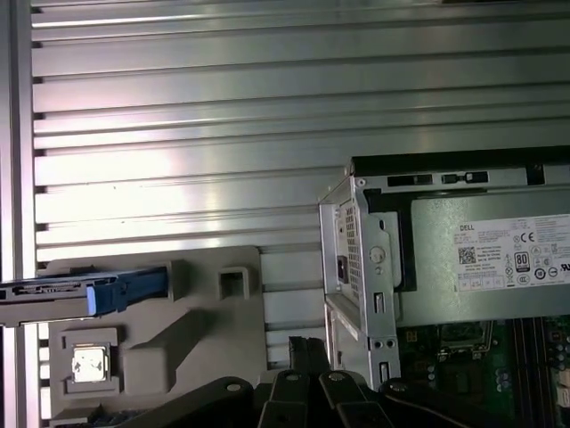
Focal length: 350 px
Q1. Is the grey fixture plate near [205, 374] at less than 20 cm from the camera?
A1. no

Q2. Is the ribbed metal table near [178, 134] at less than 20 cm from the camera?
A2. no

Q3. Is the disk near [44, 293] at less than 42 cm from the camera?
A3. yes

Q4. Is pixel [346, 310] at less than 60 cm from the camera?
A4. yes

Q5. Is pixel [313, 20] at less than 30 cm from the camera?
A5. no

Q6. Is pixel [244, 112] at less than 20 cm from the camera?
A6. no

